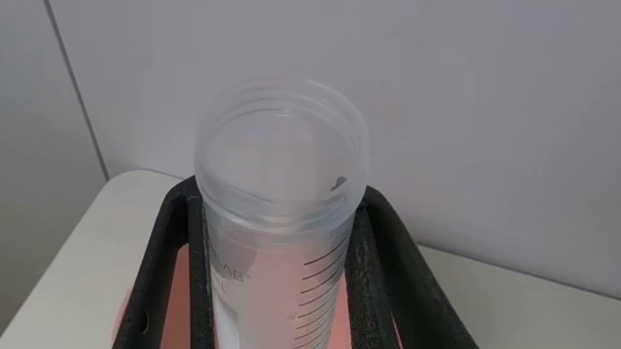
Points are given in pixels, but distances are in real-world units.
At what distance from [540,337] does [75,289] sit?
12.27 inches

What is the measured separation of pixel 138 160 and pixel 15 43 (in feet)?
0.41

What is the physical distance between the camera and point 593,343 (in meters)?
0.37

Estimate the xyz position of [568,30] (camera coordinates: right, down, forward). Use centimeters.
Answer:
(11.1, -6.2, 27.4)

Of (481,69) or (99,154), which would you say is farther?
(99,154)

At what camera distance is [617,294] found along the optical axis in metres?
0.40

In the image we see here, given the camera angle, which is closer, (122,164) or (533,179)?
(533,179)

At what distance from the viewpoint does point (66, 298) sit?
383mm

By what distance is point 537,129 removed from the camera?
1.047 ft

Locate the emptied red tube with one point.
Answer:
(280,255)

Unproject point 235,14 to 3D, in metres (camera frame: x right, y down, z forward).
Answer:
(-0.041, -0.086, 0.313)

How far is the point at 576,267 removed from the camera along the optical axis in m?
0.39

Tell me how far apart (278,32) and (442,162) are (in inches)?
4.90

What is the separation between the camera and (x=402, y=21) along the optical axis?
29.2 centimetres

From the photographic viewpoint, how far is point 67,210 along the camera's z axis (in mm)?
530

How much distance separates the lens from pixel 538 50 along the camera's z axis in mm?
285

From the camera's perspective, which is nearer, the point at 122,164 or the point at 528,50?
the point at 528,50

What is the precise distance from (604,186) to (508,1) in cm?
12.7
